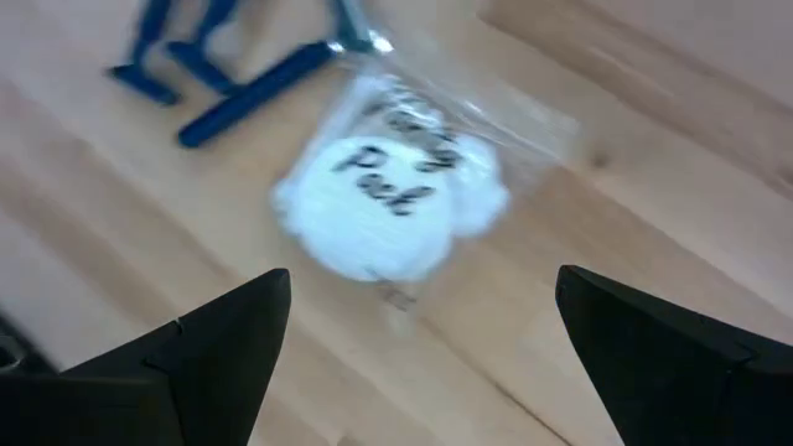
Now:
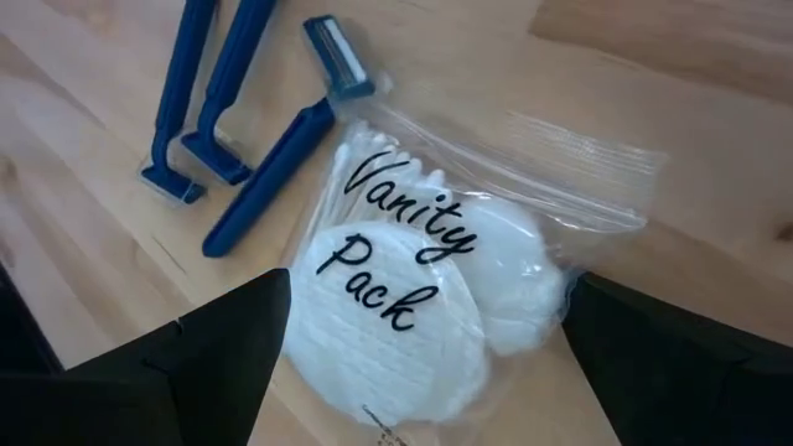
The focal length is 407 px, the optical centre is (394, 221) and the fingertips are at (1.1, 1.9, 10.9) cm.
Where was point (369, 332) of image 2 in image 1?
[373, 215]
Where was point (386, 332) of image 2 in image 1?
[388, 216]
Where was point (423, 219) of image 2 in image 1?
[422, 141]
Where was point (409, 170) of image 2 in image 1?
[417, 105]
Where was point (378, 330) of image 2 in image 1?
[381, 214]
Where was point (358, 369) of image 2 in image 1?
[362, 241]
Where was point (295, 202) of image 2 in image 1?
[270, 115]
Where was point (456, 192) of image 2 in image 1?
[450, 126]
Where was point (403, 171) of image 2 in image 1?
[412, 105]
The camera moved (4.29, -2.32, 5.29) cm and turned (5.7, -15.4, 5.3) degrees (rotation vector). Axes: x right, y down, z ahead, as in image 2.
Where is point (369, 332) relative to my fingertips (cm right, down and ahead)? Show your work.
In image 1: (373, 215)
Lens distortion: small
Corrected for the turn = (373, 215) rotated by (-5.7, 15.4, -5.3) degrees = (485, 253)
Shift in x = 485 - 369 = 116 px
Pixels from centre = 485 - 394 = 91 px
Depth = (focal length * move right - pixels from centre * move ahead) / shift = (407 * 4.29 - 91 * 5.29) / 116 = (1746.03 - 481.39) / 116 = 1264.64 / 116 = 10.9 cm
Right of the camera = (x - centre x) * depth / focal length = (369 - 394) * 10.9 / 407 = -0.7 cm
Down from the camera = (y - centre y) * depth / focal length = (332 - 221) * 10.9 / 407 = 3.0 cm
From the fingertips = (right, down, depth) - fingertips = (-0.7, 3.0, 10.9) - (1.1, 1.9, 10.9) = (-1.8, 1.1, 0.0) cm
Is that point where the fingertips would close? maybe
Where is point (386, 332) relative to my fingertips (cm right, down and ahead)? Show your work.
In image 1: (388, 216)
Lens distortion: small
Corrected for the turn = (388, 216) rotated by (-5.7, 15.4, -5.3) degrees = (501, 253)
Shift in x = 501 - 386 = 115 px
Pixels from centre = 501 - 394 = 107 px
Depth = (focal length * move right - pixels from centre * move ahead) / shift = (407 * 4.29 - 107 * 5.29) / 115 = (1746.03 - 566.03) / 115 = 1180 / 115 = 10.3 cm
Right of the camera = (x - centre x) * depth / focal length = (386 - 394) * 10.3 / 407 = -0.2 cm
Down from the camera = (y - centre y) * depth / focal length = (332 - 221) * 10.3 / 407 = 2.8 cm
From the fingertips = (right, down, depth) - fingertips = (-0.2, 2.8, 10.3) - (1.1, 1.9, 10.9) = (-1.3, 0.9, -0.6) cm
Is that point where the fingertips would close? yes
